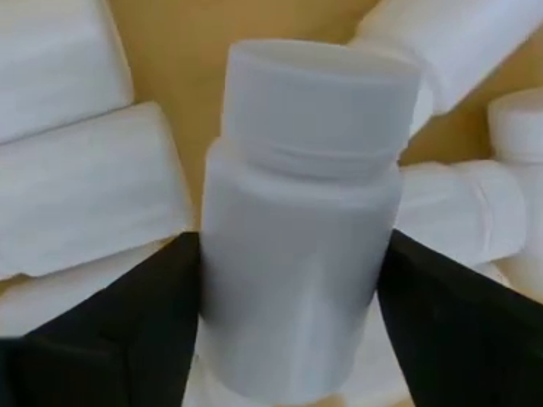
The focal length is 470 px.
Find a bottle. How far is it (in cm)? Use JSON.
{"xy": [302, 180], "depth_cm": 8.0}
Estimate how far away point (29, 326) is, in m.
0.135
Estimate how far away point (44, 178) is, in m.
0.127
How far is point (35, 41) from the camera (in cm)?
11.3
